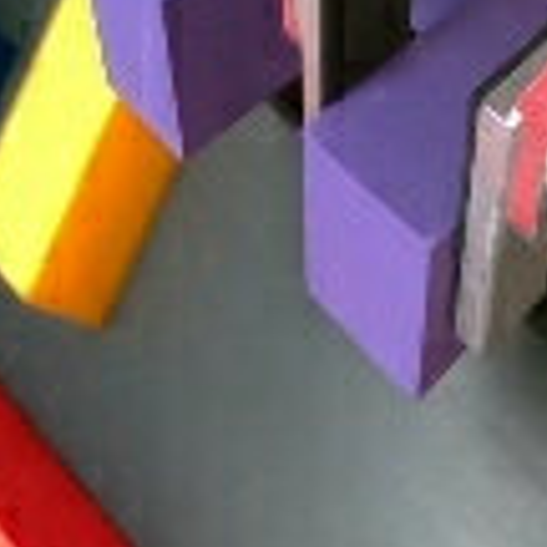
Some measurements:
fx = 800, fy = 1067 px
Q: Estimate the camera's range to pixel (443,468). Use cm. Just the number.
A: 23
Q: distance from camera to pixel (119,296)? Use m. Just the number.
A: 0.30
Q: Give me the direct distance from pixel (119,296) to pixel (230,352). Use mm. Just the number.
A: 51
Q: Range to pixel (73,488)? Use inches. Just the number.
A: 11
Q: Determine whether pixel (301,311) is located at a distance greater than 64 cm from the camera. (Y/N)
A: N
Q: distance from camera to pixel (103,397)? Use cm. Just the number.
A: 29
